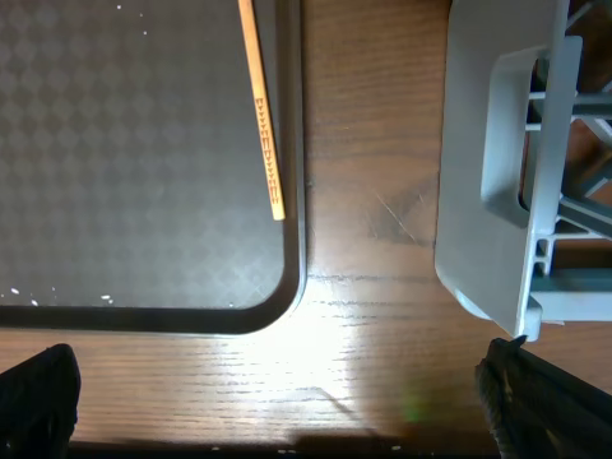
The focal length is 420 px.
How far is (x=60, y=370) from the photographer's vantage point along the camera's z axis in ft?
0.278

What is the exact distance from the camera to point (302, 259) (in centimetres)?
26.4

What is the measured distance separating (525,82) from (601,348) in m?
0.199

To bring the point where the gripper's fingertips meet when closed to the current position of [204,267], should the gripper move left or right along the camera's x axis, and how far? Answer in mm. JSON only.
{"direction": "left", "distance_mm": 60}

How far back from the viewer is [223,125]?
24.4 cm

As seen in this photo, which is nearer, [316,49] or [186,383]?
[316,49]

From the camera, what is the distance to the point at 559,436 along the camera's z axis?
0.252ft

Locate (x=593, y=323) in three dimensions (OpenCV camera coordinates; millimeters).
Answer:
(180, 59, 275)

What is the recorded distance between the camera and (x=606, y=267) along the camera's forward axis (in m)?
0.259

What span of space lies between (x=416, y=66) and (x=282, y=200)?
0.107m

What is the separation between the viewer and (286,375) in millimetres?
295

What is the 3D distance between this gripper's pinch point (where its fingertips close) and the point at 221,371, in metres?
0.220

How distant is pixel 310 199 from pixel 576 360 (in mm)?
202

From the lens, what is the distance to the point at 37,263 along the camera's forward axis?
0.276 meters

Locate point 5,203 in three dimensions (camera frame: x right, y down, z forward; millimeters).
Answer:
(-205, -18, 264)

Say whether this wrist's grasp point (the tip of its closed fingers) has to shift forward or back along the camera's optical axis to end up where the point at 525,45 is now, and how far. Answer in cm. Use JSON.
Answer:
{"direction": "forward", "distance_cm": 5.8}

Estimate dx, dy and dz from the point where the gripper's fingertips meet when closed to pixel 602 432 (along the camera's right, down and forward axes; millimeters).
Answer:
(53, -3, -28)

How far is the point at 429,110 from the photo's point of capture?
0.789 feet

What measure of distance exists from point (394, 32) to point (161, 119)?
0.468 feet

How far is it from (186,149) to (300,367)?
168 millimetres

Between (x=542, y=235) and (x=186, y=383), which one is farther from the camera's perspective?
(x=186, y=383)

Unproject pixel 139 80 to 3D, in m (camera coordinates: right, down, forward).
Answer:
(-0.099, -0.089, 0.238)

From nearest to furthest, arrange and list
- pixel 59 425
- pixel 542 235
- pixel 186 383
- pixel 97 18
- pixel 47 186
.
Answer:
pixel 59 425 < pixel 542 235 < pixel 97 18 < pixel 47 186 < pixel 186 383

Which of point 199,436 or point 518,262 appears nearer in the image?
point 518,262

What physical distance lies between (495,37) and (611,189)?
0.129 meters

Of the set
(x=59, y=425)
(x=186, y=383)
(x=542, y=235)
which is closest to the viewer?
(x=59, y=425)

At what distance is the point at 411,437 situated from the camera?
0.305 meters
